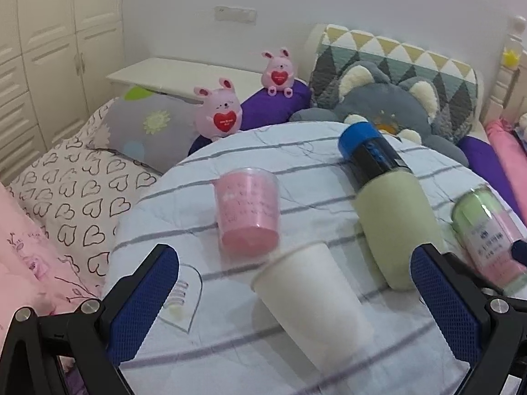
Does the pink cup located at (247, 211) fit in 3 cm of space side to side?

No.

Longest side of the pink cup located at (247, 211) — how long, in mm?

Approx. 87 mm.

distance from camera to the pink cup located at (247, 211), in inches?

Approx. 9.6 in.

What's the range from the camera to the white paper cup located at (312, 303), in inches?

Approx. 6.8 in.

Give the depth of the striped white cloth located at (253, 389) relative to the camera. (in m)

Approx. 0.158 m.

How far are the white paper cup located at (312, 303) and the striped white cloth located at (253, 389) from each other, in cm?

Approx. 8.6 cm.

